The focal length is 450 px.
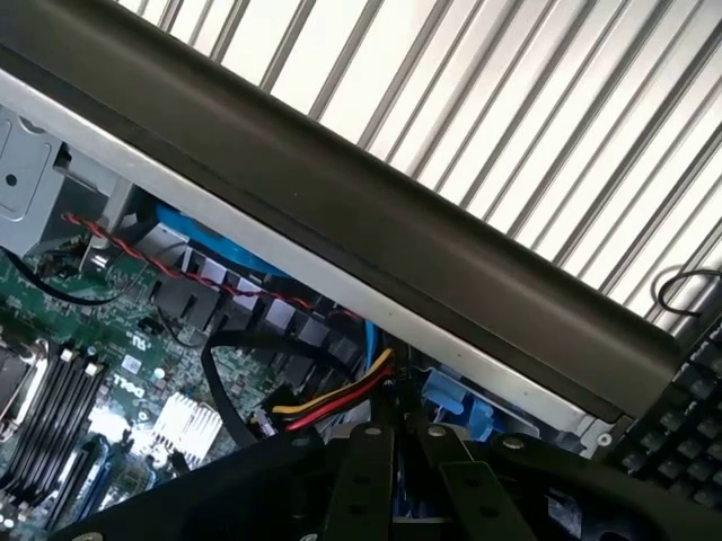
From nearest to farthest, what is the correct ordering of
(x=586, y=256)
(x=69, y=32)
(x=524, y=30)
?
(x=69, y=32)
(x=524, y=30)
(x=586, y=256)

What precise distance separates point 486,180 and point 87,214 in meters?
0.258

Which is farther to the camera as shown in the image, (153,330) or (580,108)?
(153,330)

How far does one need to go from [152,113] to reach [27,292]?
0.271 meters

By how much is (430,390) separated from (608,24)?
0.894ft

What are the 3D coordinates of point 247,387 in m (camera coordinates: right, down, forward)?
(-0.086, 0.085, 0.336)

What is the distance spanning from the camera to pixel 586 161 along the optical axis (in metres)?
0.305

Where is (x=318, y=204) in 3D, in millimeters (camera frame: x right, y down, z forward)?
(-14, -24, 149)

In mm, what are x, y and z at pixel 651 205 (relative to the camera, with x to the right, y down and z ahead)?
(203, -49, 307)

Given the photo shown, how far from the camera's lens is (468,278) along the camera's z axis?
151 mm

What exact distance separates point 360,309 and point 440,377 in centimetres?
4.7

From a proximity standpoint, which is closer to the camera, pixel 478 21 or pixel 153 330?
pixel 478 21

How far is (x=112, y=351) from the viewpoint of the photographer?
339 mm

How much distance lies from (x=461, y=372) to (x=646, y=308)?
23.8 centimetres

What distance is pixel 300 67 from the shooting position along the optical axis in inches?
12.05

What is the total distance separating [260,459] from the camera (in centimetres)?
9.5

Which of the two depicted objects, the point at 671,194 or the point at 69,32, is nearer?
the point at 69,32

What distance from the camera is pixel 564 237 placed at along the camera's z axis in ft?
1.038

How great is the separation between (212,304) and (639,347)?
199 millimetres

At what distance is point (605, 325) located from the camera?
6.07 inches

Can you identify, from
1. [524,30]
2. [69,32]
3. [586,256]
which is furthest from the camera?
[586,256]

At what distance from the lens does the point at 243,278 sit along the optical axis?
0.230 metres

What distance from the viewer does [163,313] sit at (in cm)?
32.8
